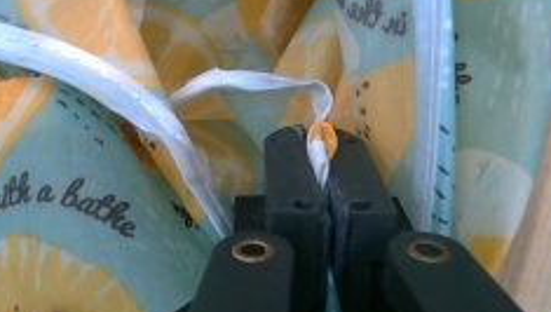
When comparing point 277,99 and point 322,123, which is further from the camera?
point 277,99

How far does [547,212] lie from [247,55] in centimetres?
9.4

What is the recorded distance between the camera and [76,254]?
0.10 metres

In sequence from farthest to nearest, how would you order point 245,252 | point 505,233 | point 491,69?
point 491,69
point 505,233
point 245,252

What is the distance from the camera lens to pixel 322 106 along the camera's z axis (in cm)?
11.6

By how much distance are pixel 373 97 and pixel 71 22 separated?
2.72 inches

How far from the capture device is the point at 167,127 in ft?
0.33

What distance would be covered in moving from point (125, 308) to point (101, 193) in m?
0.03

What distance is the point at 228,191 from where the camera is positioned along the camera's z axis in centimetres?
12.6

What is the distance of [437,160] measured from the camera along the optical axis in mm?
91

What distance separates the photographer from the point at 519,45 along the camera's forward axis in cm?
12.5

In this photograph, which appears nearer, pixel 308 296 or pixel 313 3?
pixel 308 296

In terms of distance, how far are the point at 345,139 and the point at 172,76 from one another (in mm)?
72

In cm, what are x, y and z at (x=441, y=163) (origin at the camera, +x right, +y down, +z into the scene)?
(2.9, 0.1, 9.2)

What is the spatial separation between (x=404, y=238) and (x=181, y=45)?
0.10 metres

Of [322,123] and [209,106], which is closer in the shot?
[322,123]

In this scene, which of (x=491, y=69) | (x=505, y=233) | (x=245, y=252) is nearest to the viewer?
(x=245, y=252)

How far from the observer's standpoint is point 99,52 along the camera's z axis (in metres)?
0.11

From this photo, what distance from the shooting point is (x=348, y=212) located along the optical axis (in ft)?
0.26

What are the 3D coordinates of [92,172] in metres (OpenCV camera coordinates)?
(-0.042, 0.004, 0.117)

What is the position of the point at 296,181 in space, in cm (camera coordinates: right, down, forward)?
(0.3, 0.4, 8.7)

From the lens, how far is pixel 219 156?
0.439ft

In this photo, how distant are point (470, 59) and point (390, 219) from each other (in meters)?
0.07
